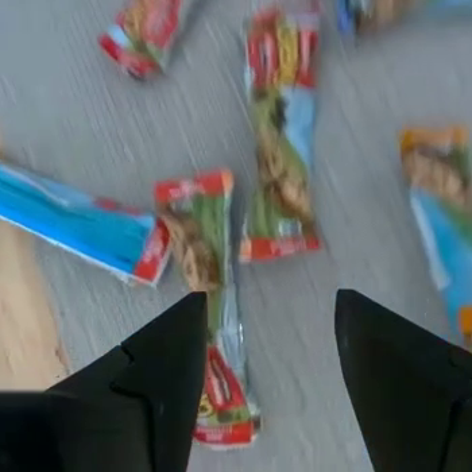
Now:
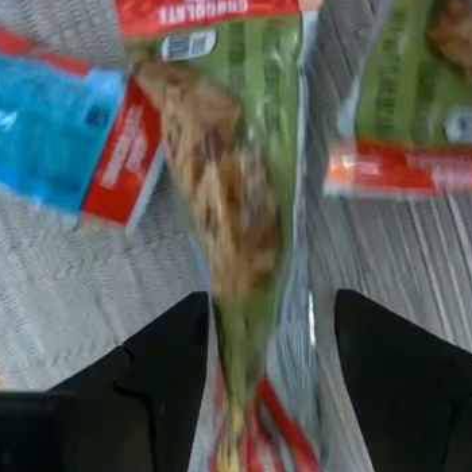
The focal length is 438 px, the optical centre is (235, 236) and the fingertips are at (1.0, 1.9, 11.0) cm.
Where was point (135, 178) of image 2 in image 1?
[157, 258]
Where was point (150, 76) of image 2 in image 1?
[166, 215]
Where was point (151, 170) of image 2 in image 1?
[165, 256]
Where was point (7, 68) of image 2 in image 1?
[107, 214]
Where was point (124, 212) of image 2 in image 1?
[151, 275]
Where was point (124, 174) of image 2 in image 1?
[153, 257]
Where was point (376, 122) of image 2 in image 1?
[254, 229]
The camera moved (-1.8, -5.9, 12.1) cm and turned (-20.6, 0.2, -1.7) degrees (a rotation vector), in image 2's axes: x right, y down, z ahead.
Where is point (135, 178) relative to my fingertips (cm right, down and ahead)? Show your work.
Same point in image 1: (157, 258)
Lens distortion: small
With the camera's turn undone = (157, 258) rotated by (20.6, -0.2, 1.7) degrees = (153, 93)
Shift in y = 93 - 178 = -85 px
Pixels from centre = 93 - 236 = -143 px
Depth = (focal length × move down - pixels from centre × move ahead) / shift = (438 × (-5.9) - (-143) × 12.1) / (-85) = (-2584.2 - (-1730.3)) / (-85) = -853.9 / (-85) = 10.0 cm
Right of the camera = (x - centre x) × depth / focal length = (135 - 235) × 10.0 / 438 = -2.3 cm
Down from the camera = (y - centre y) × depth / focal length = (178 - 236) × 10.0 / 438 = -1.3 cm
From the fingertips = (right, down, depth) - fingertips = (-2.3, -1.3, 10.0) - (1.0, 1.9, 11.0) = (-3.3, -3.2, -1.0) cm
If I closed now, would that point be between the fingertips? no
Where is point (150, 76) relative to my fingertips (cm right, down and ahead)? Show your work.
Same point in image 1: (166, 215)
Lens distortion: small
With the camera's turn undone = (166, 215) rotated by (20.6, -0.2, 1.7) degrees = (161, 45)
Shift in y = 45 - 76 = -31 px
Pixels from centre = 45 - 236 = -191 px
Depth = (focal length × move down - pixels from centre × move ahead) / shift = (438 × (-5.9) - (-191) × 12.1) / (-31) = (-2584.2 - (-2311.1)) / (-31) = -273.1 / (-31) = 8.8 cm
Right of the camera = (x - centre x) × depth / focal length = (150 - 235) × 8.8 / 438 = -1.7 cm
Down from the camera = (y - centre y) × depth / focal length = (76 - 236) × 8.8 / 438 = -3.2 cm
From the fingertips = (right, down, depth) - fingertips = (-1.7, -3.2, 8.8) - (1.0, 1.9, 11.0) = (-2.7, -5.1, -2.2) cm
If I closed now, would that point be between the fingertips? no
